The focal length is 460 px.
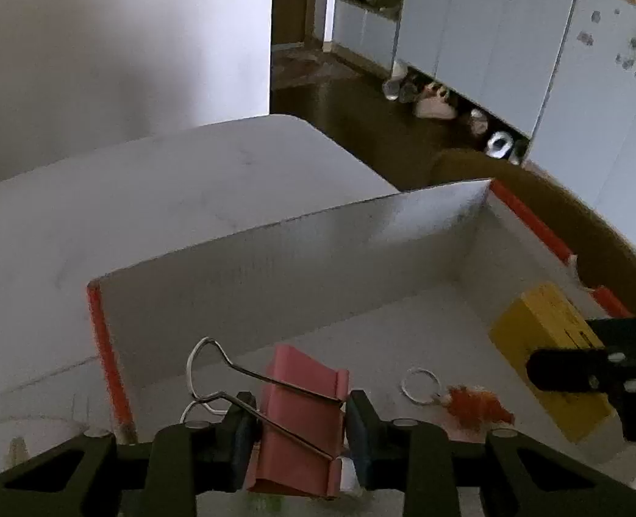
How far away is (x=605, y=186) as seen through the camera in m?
1.55

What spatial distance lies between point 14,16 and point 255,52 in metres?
0.65

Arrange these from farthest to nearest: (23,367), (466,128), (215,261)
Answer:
(466,128)
(23,367)
(215,261)

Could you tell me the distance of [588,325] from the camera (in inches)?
7.07

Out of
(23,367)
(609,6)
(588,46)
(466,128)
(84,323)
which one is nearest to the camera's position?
(23,367)

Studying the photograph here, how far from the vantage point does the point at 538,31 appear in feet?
5.06

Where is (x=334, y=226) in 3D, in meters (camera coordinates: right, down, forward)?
(0.010, -0.019, 0.270)

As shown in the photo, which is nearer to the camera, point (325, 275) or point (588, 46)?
point (325, 275)

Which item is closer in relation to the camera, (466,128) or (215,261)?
(215,261)

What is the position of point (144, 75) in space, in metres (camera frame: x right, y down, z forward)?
(-0.432, -0.468, 1.027)

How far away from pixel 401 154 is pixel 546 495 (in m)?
1.99

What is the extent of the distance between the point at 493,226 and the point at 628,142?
1.56 m

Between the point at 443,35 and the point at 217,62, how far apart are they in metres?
1.35

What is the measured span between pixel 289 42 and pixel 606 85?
6.537ft

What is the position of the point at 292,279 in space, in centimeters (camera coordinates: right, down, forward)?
(-1.5, 1.3, 28.3)

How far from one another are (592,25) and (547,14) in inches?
8.05

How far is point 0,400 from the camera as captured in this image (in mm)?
252

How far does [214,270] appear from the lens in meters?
0.25

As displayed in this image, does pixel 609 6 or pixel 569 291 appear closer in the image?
pixel 569 291

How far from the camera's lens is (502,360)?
12.74 inches

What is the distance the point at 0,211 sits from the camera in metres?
0.39

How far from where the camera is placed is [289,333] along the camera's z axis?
318mm

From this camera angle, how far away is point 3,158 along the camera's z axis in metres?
0.93
